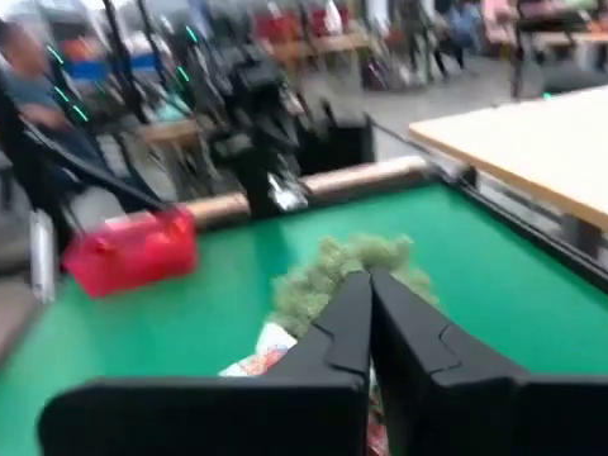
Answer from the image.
* **point-to-point distance the surface at <107, 331>–the surface at <447, 77>:** 492.2 cm
* **Euclidean distance the surface at <500, 321> to the surface at <236, 338>:** 30.6 cm
* **nearer item, the surface at <447, 77> vs the surface at <236, 338>:** The surface at <236, 338>
